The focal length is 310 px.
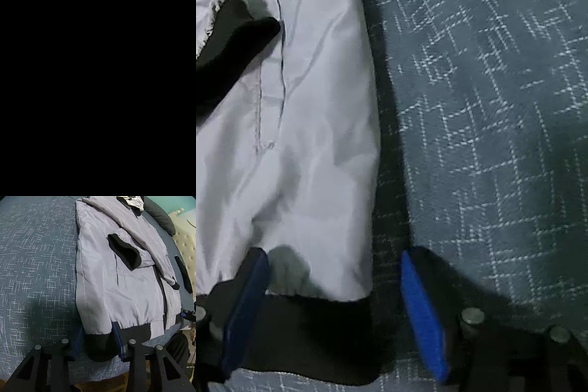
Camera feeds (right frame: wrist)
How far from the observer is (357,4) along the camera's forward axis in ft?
0.416

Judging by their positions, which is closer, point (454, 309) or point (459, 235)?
point (454, 309)

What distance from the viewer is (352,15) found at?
12.4 centimetres

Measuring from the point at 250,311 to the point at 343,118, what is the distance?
0.262 feet

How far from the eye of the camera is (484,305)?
0.383 ft

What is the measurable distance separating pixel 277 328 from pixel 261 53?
14.9 centimetres

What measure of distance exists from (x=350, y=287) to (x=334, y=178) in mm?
42

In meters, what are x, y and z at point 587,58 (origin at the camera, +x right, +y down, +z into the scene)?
(0.081, -0.052, 0.098)

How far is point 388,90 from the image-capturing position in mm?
131

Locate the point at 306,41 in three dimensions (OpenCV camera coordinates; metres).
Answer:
(-0.039, -0.074, 0.133)

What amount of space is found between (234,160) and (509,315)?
0.496ft

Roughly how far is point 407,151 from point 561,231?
0.070 meters

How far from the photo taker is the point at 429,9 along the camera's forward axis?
123 millimetres

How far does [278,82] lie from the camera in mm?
147

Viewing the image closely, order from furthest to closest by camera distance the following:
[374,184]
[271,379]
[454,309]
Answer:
[271,379]
[374,184]
[454,309]

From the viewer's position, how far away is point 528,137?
0.357 feet

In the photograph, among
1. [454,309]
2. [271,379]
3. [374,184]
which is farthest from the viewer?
[271,379]

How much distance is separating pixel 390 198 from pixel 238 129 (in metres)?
0.091

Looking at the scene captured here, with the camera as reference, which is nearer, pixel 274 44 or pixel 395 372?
pixel 395 372

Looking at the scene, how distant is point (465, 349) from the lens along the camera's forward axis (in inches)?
2.99

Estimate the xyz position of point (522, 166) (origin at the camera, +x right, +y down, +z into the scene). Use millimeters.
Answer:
(50, -10, 110)

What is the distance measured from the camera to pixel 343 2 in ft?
0.410

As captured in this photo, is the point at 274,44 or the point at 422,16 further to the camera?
the point at 274,44
